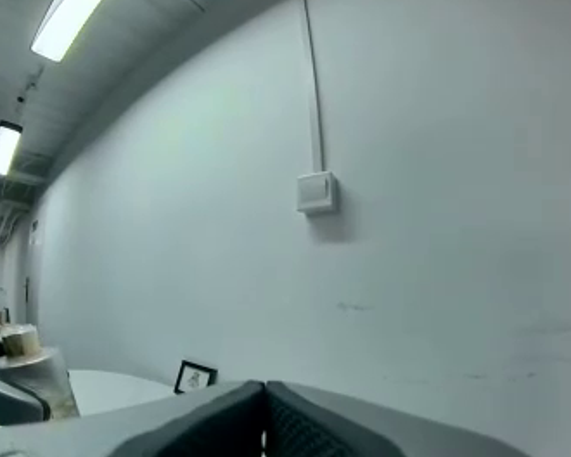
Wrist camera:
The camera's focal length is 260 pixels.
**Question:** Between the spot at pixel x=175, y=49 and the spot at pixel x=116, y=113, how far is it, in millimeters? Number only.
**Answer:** 629

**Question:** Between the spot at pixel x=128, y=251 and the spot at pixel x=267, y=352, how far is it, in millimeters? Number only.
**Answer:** 829

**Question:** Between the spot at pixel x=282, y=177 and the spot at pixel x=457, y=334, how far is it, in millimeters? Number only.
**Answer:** 565

